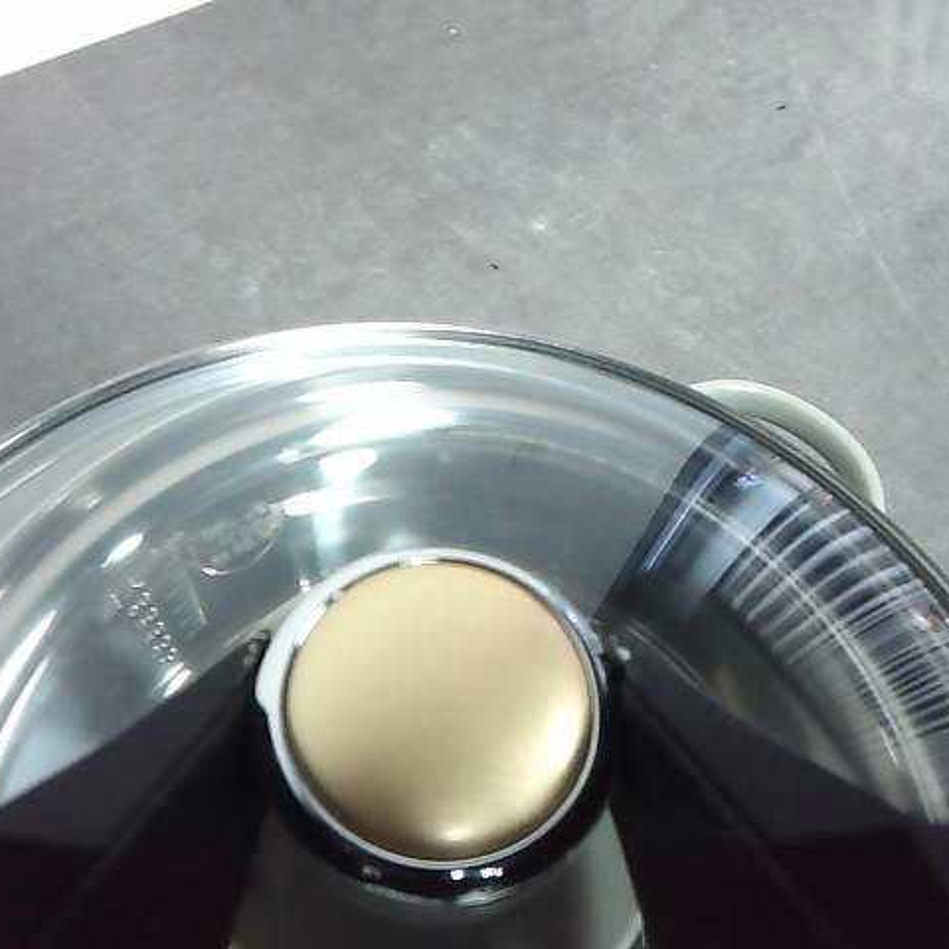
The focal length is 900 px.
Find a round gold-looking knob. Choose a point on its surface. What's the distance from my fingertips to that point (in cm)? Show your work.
Where the fingertips would meet: at (435, 657), depth: about 13.3 cm
Round gold-looking knob: at (441, 687), depth: about 10.2 cm
Ahead = object depth - fingertip depth = 10.2 - 13.3 = -3.1 cm
Right of the fingertips: about 0.1 cm
Down from the fingertips: about -0.3 cm
Total distance = sqrt(ahead^2 + right^2 + down^2) = sqrt((-3.1)^2 + 0.1^2 + (-0.3)^2) = 3.1 cm
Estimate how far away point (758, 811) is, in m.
0.08
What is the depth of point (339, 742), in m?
0.10
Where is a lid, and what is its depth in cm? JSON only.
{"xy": [151, 524], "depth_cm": 17.5}
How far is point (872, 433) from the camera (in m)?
0.41
